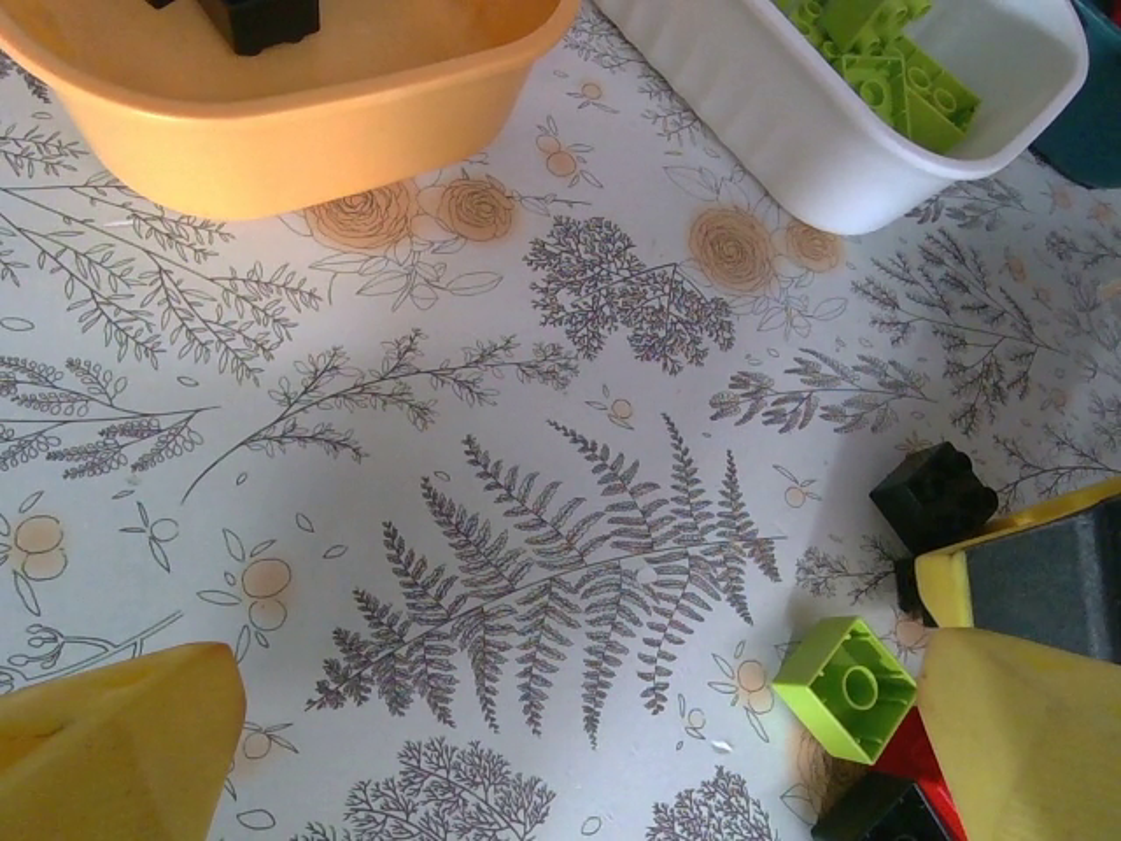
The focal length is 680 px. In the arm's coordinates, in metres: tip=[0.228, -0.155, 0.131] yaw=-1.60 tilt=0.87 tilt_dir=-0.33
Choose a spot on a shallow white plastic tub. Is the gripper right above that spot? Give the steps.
Shallow white plastic tub: pixel (838, 167)
Going straight down, the gripper lands at: (446, 678)
Error right in the picture ≈ 0.129 m
Error up in the picture ≈ 0.178 m
Picture right, in the arm's axes = (cos(yaw), sin(yaw)) = (cos(-1.60), sin(-1.60)) = (-0.029, -1.000)
Picture up, in the arm's axes = (-sin(yaw), cos(yaw)) = (1.000, -0.029)
Move = error right × picture right + error up × picture up = 0.129 × (-0.029, -1.000) + 0.178 × (1.000, -0.029) = (0.174, -0.134) m
New position = tip + move = (0.228, -0.155) + (0.174, -0.134) = (0.402, -0.289) m
Length of the move = √(0.174² + (-0.134)²) = 0.220 m
Lined up (within 0.02 m)? 0.220 ≥ 0.02, so no
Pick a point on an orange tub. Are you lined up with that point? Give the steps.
Orange tub: pixel (403, 86)
Going straight down, the gripper lands at: (446, 678)
Error right in the picture ≈ -0.030 m
Error up in the picture ≈ 0.143 m
Picture right, in the arm's axes = (cos(yaw), sin(yaw)) = (cos(-1.60), sin(-1.60)) = (-0.029, -1.000)
Picture up, in the arm's axes = (-sin(yaw), cos(yaw)) = (1.000, -0.029)
Move = error right × picture right + error up × picture up = -0.030 × (-0.029, -1.000) + 0.143 × (1.000, -0.029) = (0.144, 0.026) m
New position = tip + move = (0.228, -0.155) + (0.144, 0.026) = (0.372, -0.129) m
Length of the move = √(0.144² + 0.026²) = 0.146 m
Lined up (within 0.02 m)? 0.146 ≥ 0.02, so no
